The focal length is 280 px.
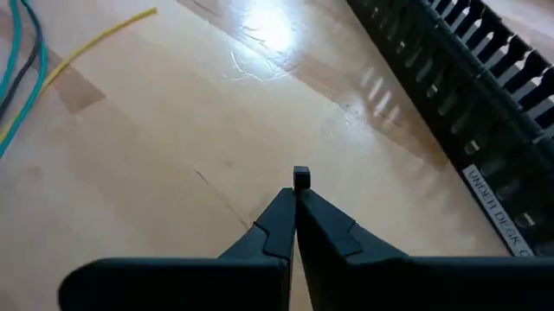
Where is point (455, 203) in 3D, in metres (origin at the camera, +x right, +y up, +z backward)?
(0.096, -0.027, -0.150)

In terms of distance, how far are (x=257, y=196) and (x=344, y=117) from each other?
0.074 meters

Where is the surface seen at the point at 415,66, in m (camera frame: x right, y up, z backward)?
(0.092, 0.057, -0.186)

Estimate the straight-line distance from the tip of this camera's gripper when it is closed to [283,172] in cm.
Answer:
3.6

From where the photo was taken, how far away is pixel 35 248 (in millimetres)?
111

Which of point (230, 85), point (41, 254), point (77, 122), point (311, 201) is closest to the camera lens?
point (311, 201)

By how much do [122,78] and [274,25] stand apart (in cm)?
11.4

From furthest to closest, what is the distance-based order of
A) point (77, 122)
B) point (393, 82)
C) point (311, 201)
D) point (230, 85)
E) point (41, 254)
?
1. point (393, 82)
2. point (230, 85)
3. point (77, 122)
4. point (41, 254)
5. point (311, 201)

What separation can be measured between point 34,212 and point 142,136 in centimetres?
5.4

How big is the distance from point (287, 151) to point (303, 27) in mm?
119

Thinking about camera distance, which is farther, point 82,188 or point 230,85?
point 230,85

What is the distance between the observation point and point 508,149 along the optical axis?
136 mm

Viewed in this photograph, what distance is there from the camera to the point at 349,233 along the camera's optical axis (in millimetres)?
68

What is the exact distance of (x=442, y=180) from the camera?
0.157 meters

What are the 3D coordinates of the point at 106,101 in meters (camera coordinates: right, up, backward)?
(-0.094, 0.028, -0.153)

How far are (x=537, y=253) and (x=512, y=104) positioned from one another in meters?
0.071

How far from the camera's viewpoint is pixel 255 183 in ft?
0.454

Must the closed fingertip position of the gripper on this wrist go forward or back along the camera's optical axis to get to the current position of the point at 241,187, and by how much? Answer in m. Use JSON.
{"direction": "forward", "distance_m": 0.027}

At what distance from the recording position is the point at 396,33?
0.198 meters

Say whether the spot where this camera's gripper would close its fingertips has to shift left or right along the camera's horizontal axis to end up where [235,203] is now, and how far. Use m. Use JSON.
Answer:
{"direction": "left", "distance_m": 0.030}

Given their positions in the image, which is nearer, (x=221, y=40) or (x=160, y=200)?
(x=160, y=200)

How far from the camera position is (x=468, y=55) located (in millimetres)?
151

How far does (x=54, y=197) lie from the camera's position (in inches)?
4.77

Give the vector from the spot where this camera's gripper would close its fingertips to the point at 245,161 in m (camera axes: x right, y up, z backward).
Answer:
(-0.027, 0.014, -0.034)

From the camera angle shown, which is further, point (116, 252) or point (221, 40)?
point (221, 40)

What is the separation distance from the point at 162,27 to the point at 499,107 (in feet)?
0.680

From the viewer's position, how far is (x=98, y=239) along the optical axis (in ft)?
0.379
